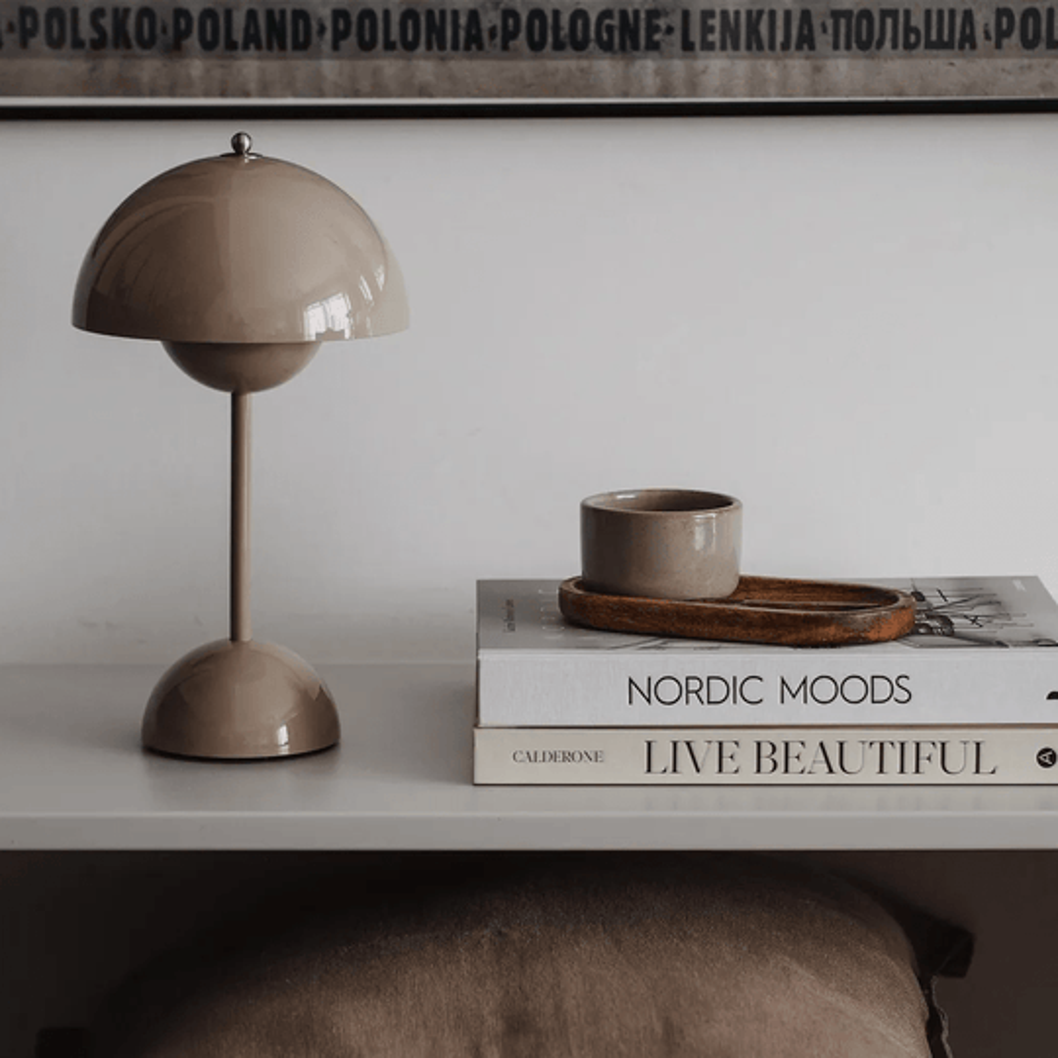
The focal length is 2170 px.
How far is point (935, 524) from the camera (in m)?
1.263
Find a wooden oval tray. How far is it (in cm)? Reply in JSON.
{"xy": [755, 612], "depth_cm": 103.7}
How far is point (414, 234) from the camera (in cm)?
122.9
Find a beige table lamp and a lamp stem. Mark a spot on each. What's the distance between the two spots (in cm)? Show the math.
Beige table lamp: at (238, 339), depth ≈ 97.1 cm
Lamp stem: at (240, 516), depth ≈ 108.4 cm
Gap in the image plane ≈ 7.9 cm
Depth gap = 108.4 - 97.1 = 11.3 cm
Distance = √(gap in the image plane² + depth gap²) = √(7.9² + 11.3²) = 13.8 cm
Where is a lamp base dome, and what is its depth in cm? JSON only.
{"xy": [240, 704], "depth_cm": 106.0}
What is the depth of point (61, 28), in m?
1.185
